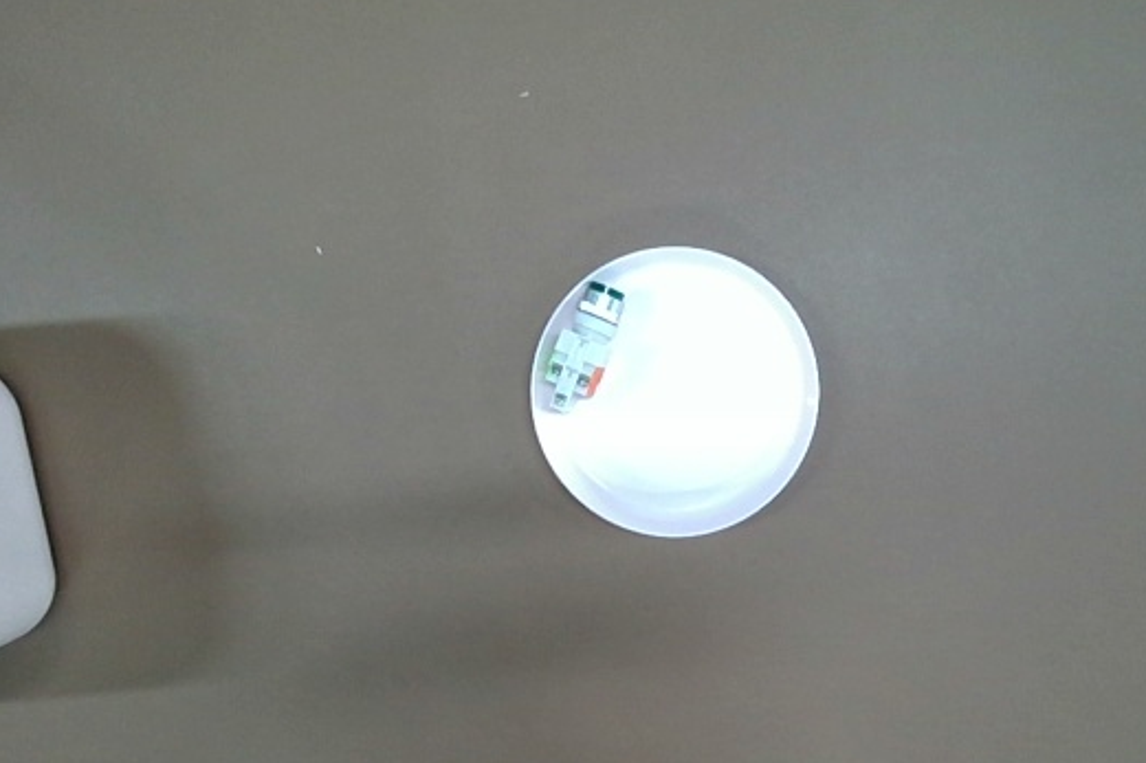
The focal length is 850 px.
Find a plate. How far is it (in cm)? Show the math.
Pixel: (693, 432)
Edges: (674, 247), (674, 535)
Span in the image = 535 − 247 = 288 px
Actual span ≈ 18.6 cm
Distance = focal length × actual span ÷ span in the image = 850 × 18.6 ÷ 288 = 54.9 cm
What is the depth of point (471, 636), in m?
0.593
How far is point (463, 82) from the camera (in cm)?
53.9
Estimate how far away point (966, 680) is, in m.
0.587
